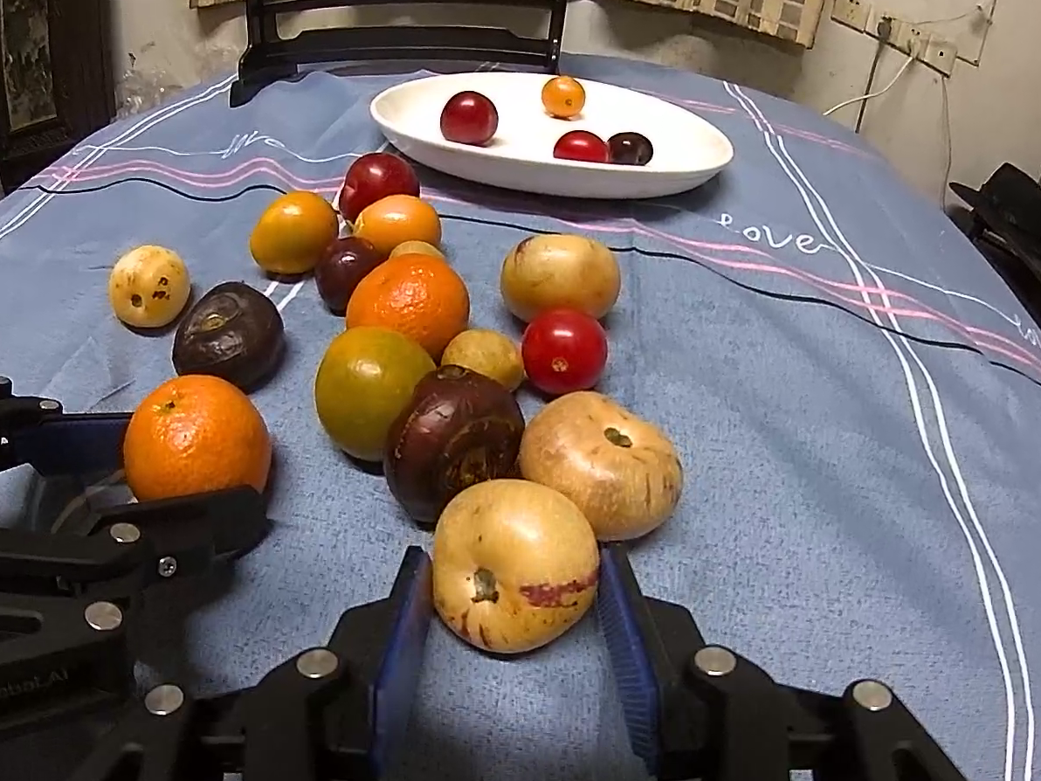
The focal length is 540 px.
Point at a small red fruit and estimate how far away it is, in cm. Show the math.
Pixel: (561, 344)
Endpoints: (521, 351), (607, 351)
Apparent span = 607 − 521 = 86 px
Physical span ≈ 2.9 cm
Depth = focal length × physical span / apparent span = 540 × 2.9 / 86 = 18.2 cm
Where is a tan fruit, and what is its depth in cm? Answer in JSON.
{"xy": [513, 549], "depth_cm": 11.1}
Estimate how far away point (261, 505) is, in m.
0.13
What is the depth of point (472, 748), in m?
0.10
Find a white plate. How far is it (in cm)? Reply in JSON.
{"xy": [692, 151], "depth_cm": 34.4}
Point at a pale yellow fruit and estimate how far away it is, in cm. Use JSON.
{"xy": [149, 286], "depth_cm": 18.2}
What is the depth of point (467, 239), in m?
0.25
